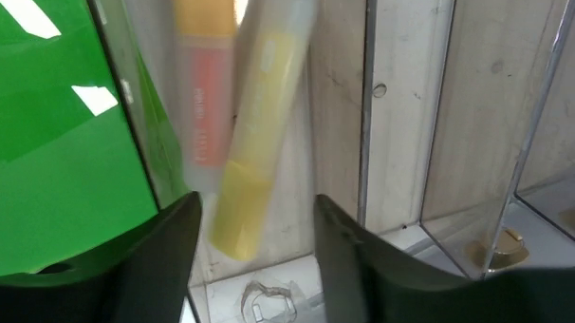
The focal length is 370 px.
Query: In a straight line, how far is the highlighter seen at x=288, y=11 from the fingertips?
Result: roughly 80 millimeters
